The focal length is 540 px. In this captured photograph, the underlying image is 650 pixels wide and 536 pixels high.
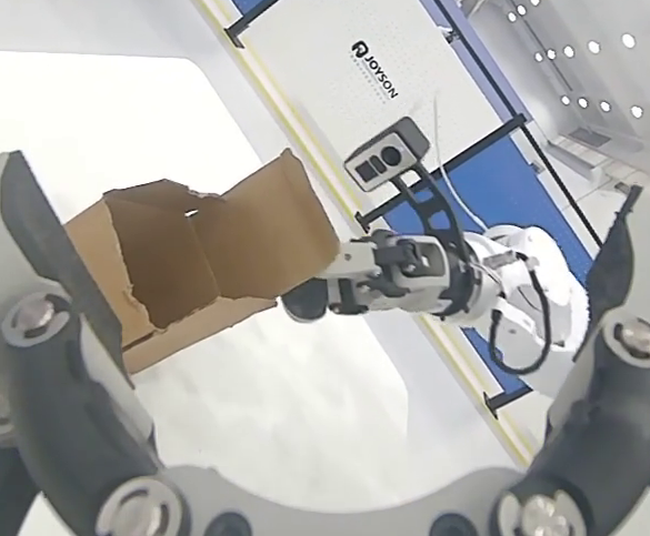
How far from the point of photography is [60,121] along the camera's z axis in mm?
427

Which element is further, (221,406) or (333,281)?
(221,406)

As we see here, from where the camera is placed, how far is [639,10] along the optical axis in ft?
16.70

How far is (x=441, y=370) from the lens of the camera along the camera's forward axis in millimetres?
3092

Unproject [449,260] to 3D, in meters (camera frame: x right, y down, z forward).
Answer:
(0.093, -0.006, 0.401)

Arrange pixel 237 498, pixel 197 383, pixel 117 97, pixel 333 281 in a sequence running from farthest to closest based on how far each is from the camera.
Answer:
1. pixel 117 97
2. pixel 197 383
3. pixel 333 281
4. pixel 237 498

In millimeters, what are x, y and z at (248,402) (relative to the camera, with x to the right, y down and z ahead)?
(-64, 111, 476)

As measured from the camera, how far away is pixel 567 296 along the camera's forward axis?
44.1 cm

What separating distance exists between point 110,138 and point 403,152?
270 mm

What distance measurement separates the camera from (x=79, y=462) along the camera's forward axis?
0.07 m

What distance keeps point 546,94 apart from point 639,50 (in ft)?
3.74

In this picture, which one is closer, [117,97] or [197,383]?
[197,383]

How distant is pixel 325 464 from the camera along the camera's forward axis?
53.7 cm

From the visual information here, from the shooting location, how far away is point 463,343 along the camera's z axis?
3.49 m

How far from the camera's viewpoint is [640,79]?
5.70 m

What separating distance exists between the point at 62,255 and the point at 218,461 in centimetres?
34.8

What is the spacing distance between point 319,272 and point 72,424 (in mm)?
264

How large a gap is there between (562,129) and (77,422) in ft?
22.03

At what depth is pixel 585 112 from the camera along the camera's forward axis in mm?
5972

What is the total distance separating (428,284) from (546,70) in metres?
6.37

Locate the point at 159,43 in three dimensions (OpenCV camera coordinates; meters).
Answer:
(-0.723, -0.959, 2.190)

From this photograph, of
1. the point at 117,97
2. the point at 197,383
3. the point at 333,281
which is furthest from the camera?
the point at 117,97
